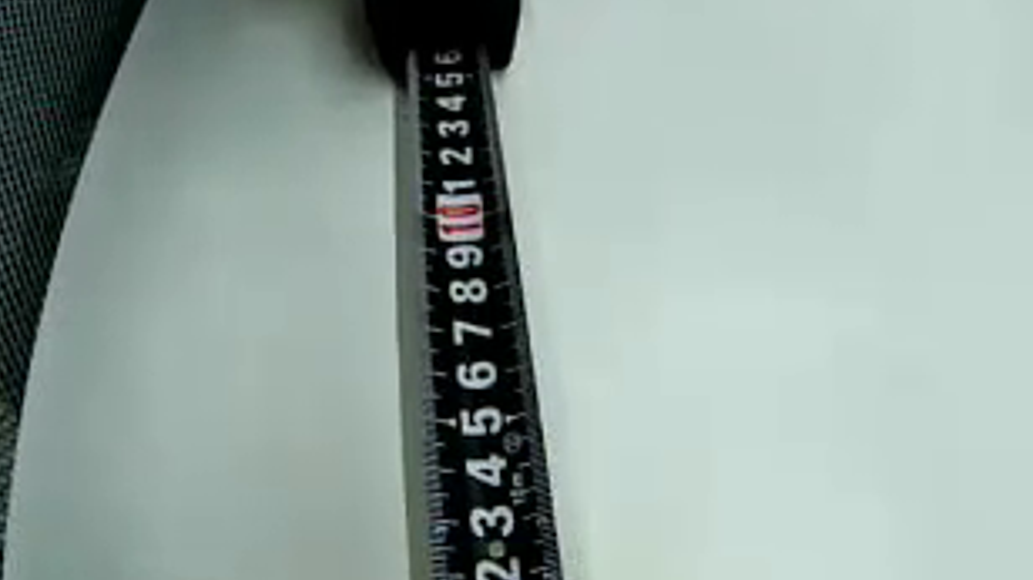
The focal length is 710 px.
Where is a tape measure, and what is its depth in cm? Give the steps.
Pixel: (484, 450)
Edge pixels: (419, 379), (532, 364)
Apparent size = √((532 - 419)² + (379 - 364)²) = 114 px
Actual size ≈ 2.3 cm
Distance from the camera = focal length · actual size / apparent size = 710 · 2.3 / 114 = 14.3 cm
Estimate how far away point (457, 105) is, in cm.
18.6
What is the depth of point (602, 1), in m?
0.224
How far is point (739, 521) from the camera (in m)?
0.139
